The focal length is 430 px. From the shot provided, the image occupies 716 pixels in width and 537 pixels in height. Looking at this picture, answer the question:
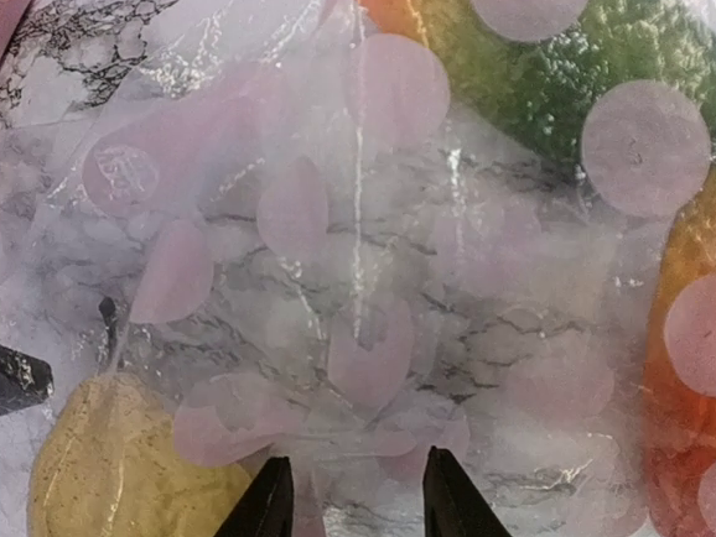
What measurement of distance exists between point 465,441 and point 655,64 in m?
0.108

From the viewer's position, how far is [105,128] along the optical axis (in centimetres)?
14.7

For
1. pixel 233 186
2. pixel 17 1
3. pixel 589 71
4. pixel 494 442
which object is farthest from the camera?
pixel 17 1

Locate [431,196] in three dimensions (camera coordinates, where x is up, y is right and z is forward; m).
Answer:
(0.021, 0.022, 0.123)

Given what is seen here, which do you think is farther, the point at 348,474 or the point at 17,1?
the point at 17,1

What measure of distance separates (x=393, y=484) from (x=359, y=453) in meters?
0.014

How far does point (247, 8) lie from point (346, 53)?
5.0 cm

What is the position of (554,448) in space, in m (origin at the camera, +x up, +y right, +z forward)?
(-0.054, 0.059, 0.111)

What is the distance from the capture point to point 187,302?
134 mm

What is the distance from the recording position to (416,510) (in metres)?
0.117

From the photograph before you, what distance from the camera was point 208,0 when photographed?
14.5 cm

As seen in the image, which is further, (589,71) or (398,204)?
(398,204)

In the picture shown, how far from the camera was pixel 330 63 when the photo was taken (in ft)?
0.431

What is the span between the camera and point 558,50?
70 mm

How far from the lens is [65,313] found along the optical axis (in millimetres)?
144

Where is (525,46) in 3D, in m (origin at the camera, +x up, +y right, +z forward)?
(0.045, 0.034, 0.074)

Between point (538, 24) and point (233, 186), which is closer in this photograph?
point (538, 24)

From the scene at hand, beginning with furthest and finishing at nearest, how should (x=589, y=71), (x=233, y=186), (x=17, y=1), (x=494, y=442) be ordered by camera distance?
1. (x=17, y=1)
2. (x=233, y=186)
3. (x=494, y=442)
4. (x=589, y=71)

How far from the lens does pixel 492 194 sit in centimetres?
12.0

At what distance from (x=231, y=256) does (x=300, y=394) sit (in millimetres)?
49

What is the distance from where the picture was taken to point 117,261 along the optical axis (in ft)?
0.463

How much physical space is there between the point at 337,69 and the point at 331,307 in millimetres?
77

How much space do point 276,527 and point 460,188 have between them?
100 mm
